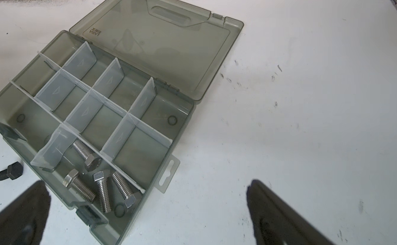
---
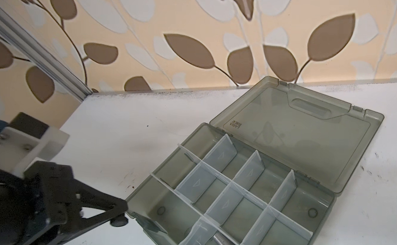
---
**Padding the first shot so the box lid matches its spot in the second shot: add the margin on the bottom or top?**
Top.

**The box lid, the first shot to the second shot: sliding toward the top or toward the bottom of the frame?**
Toward the bottom.

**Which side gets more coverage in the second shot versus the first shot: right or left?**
Left.

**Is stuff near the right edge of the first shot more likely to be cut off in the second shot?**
Yes.

